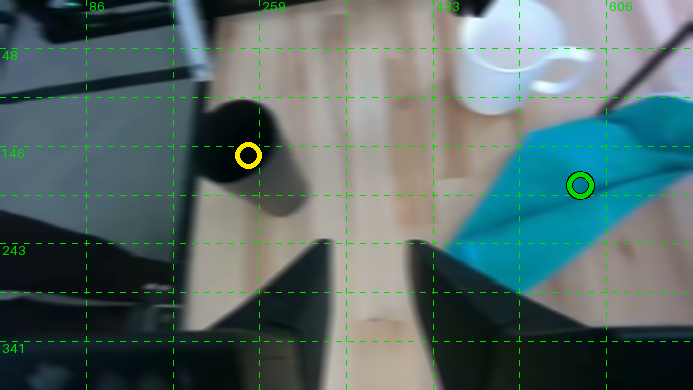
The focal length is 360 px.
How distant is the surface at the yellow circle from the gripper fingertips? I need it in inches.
Estimated at 10.5 inches.
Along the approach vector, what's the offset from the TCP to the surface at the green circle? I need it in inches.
It's 9.0 inches.
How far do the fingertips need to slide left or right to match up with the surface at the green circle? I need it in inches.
Probably 8.6 inches to the right.
